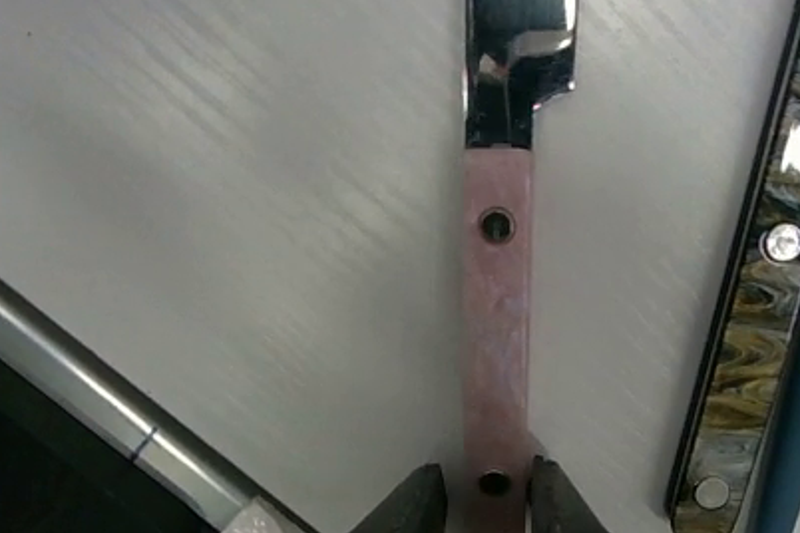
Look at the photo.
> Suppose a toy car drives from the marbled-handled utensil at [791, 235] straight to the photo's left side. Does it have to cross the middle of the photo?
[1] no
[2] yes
2
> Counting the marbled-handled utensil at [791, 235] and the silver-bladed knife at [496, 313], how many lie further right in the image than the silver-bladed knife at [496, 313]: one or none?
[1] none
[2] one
2
